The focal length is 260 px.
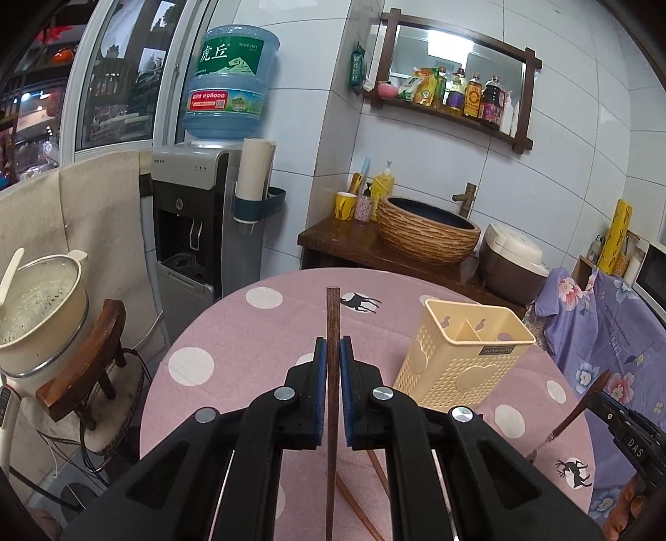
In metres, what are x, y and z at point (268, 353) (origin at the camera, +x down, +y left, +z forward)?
(0.108, 0.095, 0.355)

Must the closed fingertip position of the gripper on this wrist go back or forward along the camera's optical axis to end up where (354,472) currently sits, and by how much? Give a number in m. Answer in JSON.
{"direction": "forward", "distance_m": 0.088}

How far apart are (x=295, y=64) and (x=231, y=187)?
480 mm

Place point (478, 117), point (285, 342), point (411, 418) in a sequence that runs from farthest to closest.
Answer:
point (478, 117) → point (285, 342) → point (411, 418)

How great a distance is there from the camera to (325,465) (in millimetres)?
221

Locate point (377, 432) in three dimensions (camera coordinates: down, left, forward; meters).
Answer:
(0.043, -0.012, 0.061)

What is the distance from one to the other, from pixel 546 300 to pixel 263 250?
1.031 m

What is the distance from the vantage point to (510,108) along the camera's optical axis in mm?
675

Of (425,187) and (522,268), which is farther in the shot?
(425,187)

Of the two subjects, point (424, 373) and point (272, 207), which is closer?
point (424, 373)

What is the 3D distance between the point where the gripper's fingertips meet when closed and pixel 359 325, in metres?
0.326

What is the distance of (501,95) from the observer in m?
0.653

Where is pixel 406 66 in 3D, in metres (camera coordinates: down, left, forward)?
(-0.959, -0.328, 0.815)

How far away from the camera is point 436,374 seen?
23.0cm

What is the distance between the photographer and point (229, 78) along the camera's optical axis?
1.621 feet

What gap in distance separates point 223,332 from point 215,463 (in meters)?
0.352

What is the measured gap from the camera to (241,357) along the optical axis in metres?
0.336

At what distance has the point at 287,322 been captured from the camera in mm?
423

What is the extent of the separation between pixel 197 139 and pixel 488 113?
1.046 m

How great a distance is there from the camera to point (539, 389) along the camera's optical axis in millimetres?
344

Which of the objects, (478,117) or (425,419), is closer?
(425,419)

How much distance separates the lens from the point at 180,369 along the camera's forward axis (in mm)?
286

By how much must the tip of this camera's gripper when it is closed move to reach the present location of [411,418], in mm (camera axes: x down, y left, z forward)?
(4, -22, -70)

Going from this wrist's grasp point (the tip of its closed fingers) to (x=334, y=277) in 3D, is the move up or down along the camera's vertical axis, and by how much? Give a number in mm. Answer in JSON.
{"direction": "up", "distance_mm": 39}

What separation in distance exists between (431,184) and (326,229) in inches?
20.90

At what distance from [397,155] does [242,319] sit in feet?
3.169

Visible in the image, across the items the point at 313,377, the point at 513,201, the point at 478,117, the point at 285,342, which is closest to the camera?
the point at 313,377
